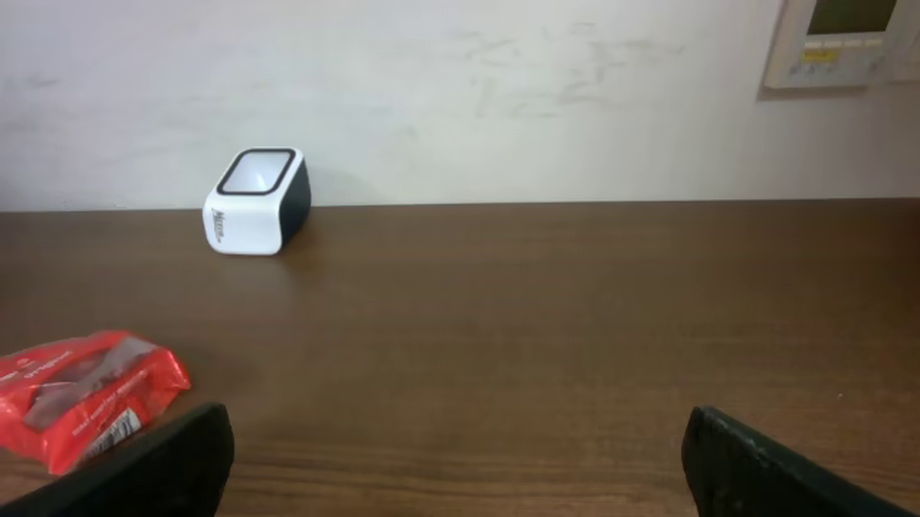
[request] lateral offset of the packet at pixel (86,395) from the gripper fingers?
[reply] Something like 22.8 centimeters to the left.
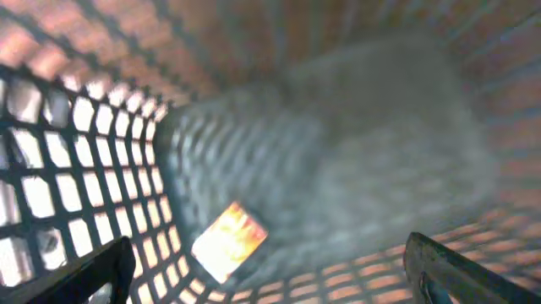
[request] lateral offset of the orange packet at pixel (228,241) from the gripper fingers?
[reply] Something like 4.7 centimeters to the left.
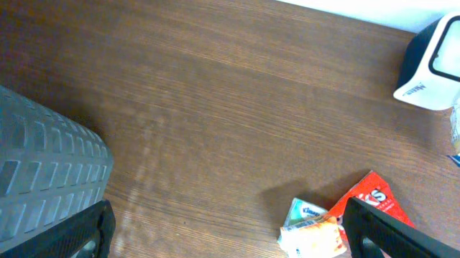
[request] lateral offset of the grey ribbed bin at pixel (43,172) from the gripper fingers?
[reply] Something like 17.0 centimeters to the left.
